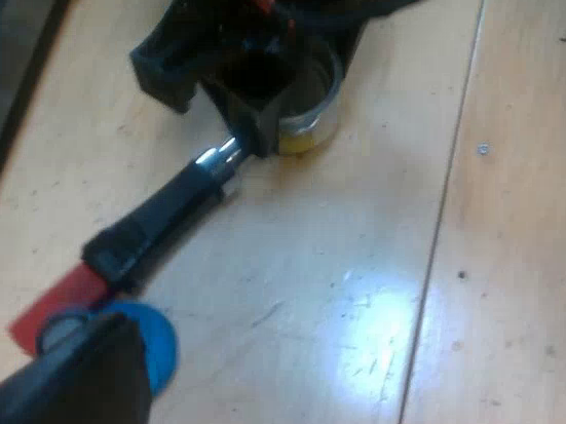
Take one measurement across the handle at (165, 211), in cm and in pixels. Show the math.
Physical span ≈ 9.1 cm
Edge pixels: (102, 275), (236, 141)
Span in the image = √((236 - 102)² + (275 - 141)²) = 190 px
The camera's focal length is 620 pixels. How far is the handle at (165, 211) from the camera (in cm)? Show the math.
Depth = focal length × physical span / span in the image = 620 × 9.1 / 190 = 29.7 cm
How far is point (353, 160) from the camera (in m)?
0.341
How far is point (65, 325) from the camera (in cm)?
27.2
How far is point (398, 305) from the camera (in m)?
0.315
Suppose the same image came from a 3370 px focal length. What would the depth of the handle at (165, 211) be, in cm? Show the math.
Depth = focal length × physical span / span in the image = 3370 × 9.1 / 190 = 161.4 cm
